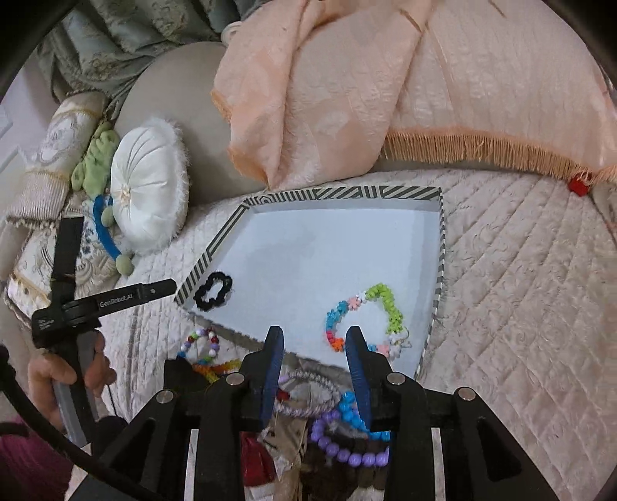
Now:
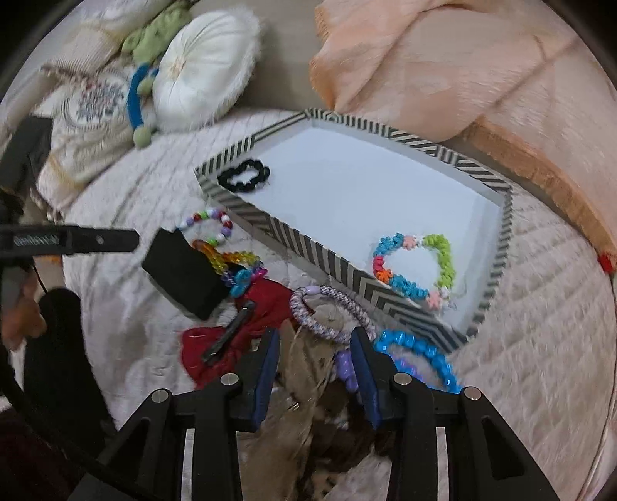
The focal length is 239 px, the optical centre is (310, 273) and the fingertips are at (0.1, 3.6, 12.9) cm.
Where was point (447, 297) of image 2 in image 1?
[396, 343]
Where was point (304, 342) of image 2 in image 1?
[282, 422]
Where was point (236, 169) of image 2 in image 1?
[205, 285]
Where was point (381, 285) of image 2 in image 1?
[335, 356]
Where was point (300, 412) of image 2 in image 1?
[291, 470]
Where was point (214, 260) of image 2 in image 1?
[210, 377]
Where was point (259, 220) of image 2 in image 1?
[233, 333]
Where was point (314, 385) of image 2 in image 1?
[296, 450]
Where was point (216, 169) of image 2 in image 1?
[190, 292]
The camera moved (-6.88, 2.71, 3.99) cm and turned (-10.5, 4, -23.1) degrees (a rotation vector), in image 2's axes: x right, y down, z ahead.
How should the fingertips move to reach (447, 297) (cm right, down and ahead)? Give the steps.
Match in image 1: (396, 343)
Lens distortion: too large to triangulate
Depth: about 16.7 cm
Right of the camera: about 10.9 cm
Down from the camera: about 1.9 cm
Offset = (right, down, depth) - fingertips = (10.9, 1.9, 16.7) - (0.1, 3.6, 12.9) = (10.8, -1.7, 3.8) cm
If I closed now, would that point be between the fingertips? no
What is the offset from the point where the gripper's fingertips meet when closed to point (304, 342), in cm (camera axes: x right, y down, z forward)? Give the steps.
Match in image 1: (282, 422)
Lens distortion: too large to triangulate
Depth: about 13.6 cm
Right of the camera = (x - centre x) * depth / focal length = (304 - 310) * 13.6 / 239 = -0.3 cm
Down from the camera = (y - centre y) * depth / focal length = (342 - 273) * 13.6 / 239 = 3.9 cm
Offset = (right, down, depth) - fingertips = (-0.3, 3.9, 13.6) - (0.1, 3.6, 12.9) = (-0.4, 0.3, 0.7) cm
If I closed now, would that point be between the fingertips? maybe
